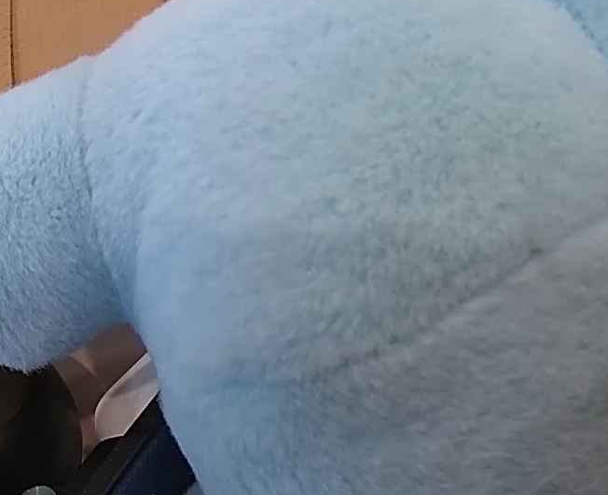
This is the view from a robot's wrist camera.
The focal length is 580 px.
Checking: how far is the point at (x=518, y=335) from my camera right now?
It's roughly 0.060 metres from the lens.

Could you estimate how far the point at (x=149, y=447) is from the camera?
Estimated at 0.089 metres.

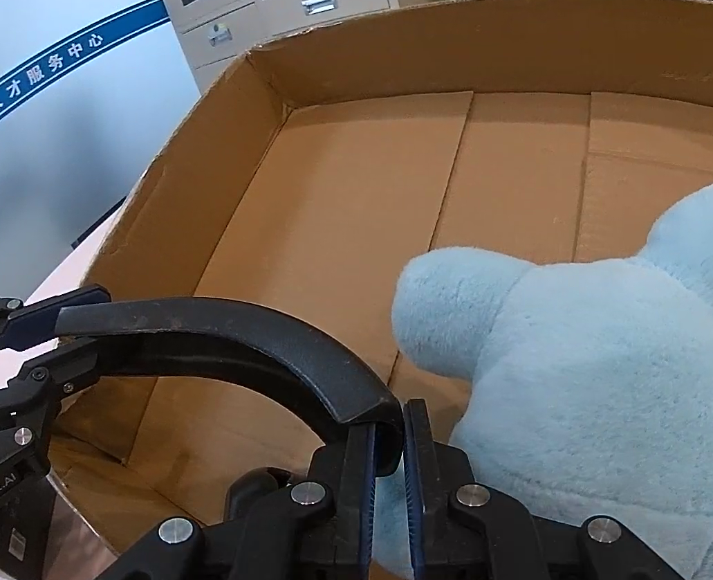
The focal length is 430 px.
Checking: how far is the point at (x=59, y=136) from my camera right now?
It's roughly 1.033 metres from the lens.

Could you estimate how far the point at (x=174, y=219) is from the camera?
Estimated at 0.270 metres.

